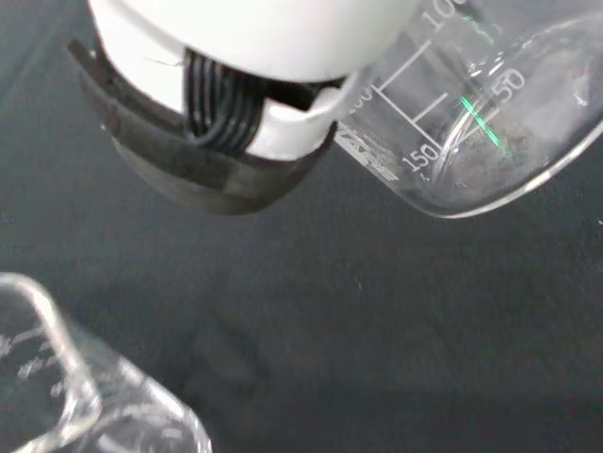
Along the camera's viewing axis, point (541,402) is 204 mm out.
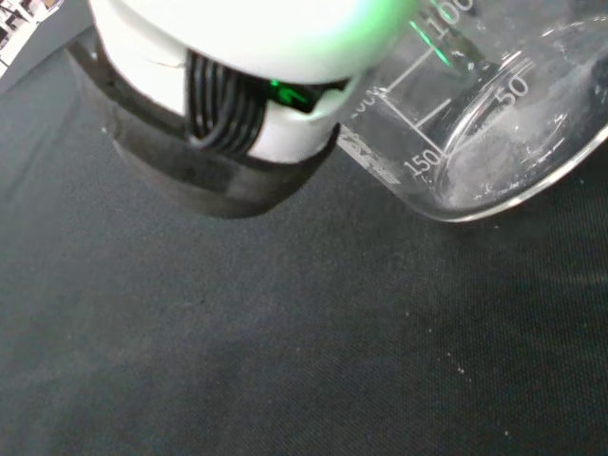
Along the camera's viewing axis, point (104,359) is 218 mm out.
